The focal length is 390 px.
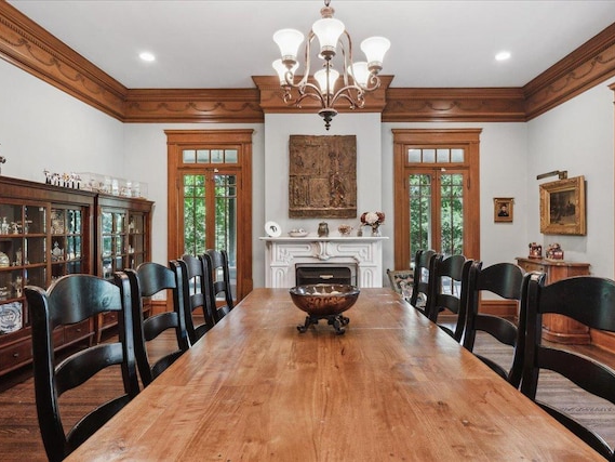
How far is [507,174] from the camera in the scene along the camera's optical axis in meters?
5.09

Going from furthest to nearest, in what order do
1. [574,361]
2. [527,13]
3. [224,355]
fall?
[527,13] → [224,355] → [574,361]

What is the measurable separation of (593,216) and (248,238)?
12.9 ft

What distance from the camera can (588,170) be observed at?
3.92 m

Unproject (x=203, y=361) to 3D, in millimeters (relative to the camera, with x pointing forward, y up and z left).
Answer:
(1246, -413, 327)

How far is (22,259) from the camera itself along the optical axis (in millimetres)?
3154

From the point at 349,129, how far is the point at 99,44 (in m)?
2.79

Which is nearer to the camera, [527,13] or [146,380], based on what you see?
[146,380]

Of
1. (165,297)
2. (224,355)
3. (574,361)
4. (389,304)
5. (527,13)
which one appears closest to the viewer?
(574,361)

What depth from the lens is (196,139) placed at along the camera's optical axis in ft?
17.3

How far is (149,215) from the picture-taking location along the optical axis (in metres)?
5.27

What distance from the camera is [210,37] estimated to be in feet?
12.3

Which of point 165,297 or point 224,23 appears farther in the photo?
point 165,297

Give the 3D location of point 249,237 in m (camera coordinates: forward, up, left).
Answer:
(5.20, -0.09, 0.77)

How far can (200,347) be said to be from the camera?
140 centimetres

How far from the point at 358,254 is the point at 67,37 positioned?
372 centimetres

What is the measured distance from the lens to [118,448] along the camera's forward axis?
0.75 m

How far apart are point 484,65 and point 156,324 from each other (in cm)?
436

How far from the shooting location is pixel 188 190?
5.32 meters

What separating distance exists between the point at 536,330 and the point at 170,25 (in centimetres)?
373

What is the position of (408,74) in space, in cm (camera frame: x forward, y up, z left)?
(458, 186, -119)

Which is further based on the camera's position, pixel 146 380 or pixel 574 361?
pixel 146 380

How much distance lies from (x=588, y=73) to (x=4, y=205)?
5.35m
